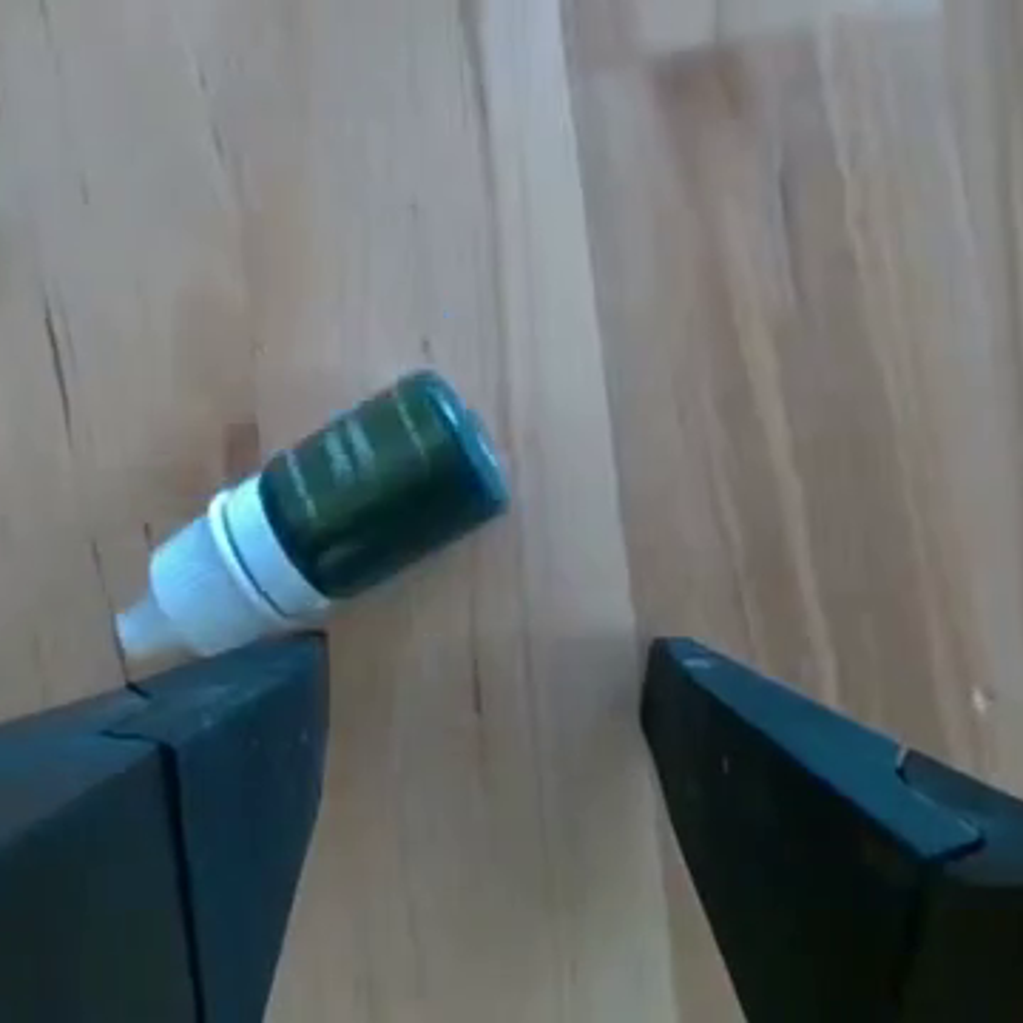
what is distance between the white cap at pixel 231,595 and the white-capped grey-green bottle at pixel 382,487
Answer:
I'd say 0.024 meters.
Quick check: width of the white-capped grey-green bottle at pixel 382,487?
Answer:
Looks like 0.018 meters.
